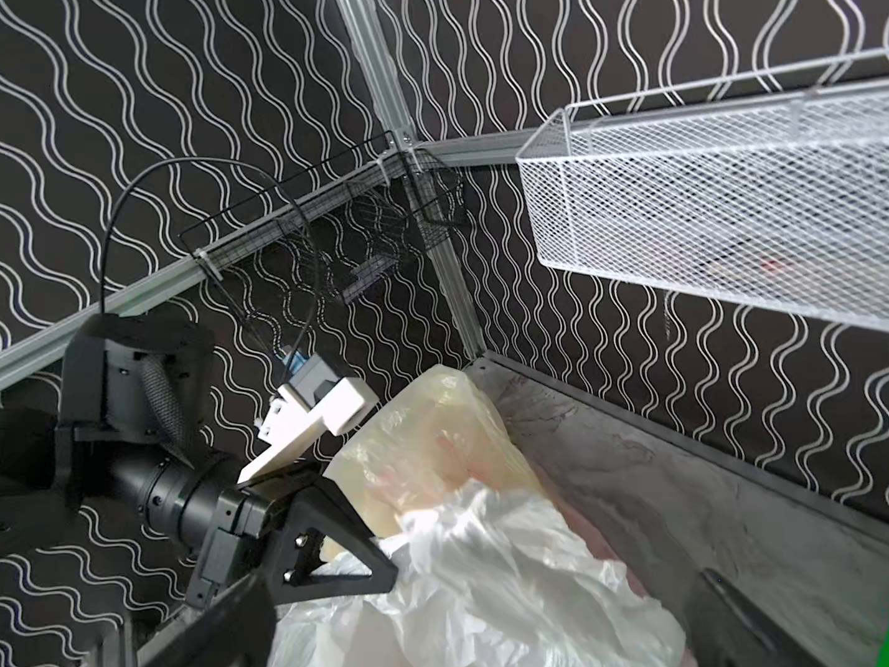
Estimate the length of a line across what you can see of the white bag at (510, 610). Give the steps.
True size ≈ 24.1 cm
Opposite edges: (289, 610), (665, 610)
Apparent size = 665 - 289 = 376 px
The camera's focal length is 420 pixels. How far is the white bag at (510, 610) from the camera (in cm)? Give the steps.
Distance = focal length * true size / apparent size = 420 * 24.1 / 376 = 26.9 cm
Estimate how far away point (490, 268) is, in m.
0.783
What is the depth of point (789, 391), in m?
0.478
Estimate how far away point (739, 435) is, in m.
0.558
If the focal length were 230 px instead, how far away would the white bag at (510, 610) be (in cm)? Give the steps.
Distance = focal length * true size / apparent size = 230 * 24.1 / 376 = 14.7 cm
